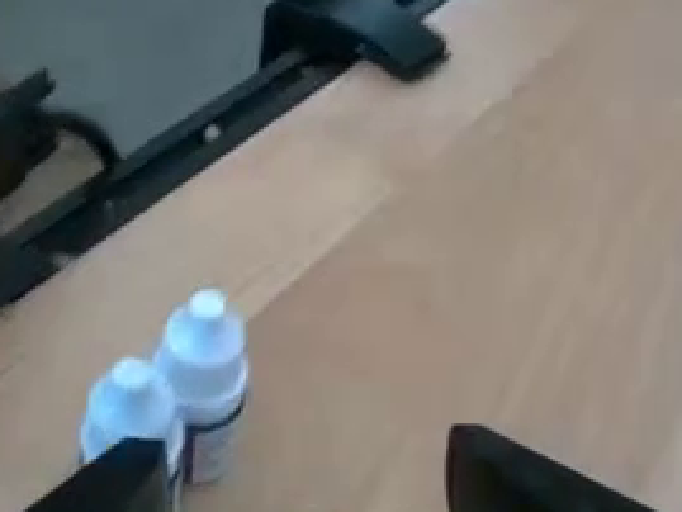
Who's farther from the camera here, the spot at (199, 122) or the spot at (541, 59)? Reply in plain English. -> the spot at (541, 59)
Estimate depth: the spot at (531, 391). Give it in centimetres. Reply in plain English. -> Roughly 20 cm from the viewpoint.
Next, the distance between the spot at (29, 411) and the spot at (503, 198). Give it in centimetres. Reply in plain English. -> About 15 cm.
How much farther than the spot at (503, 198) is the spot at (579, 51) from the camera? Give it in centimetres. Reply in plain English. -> About 6 cm.
